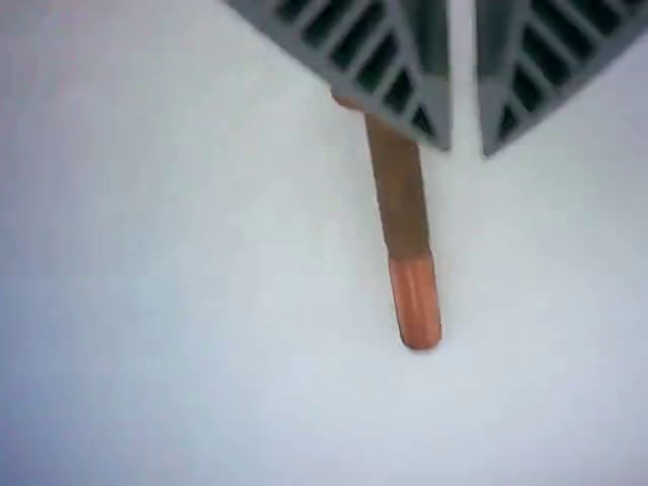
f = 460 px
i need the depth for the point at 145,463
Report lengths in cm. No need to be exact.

approximately 18 centimetres

